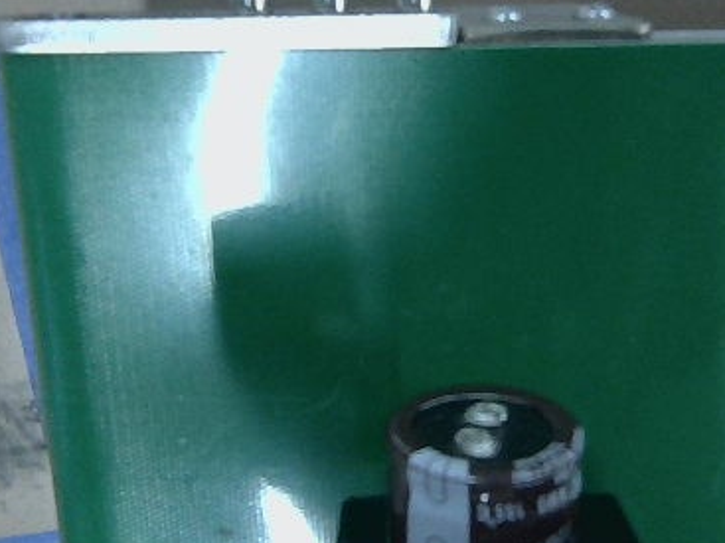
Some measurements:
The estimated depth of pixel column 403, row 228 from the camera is 162 mm.
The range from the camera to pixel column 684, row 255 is 162 mm.
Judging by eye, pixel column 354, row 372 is 171 mm from the camera.
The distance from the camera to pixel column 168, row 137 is 158 mm.
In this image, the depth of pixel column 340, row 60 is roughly 152 mm.
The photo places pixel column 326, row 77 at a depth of 154 mm.
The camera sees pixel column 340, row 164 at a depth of 159 mm.
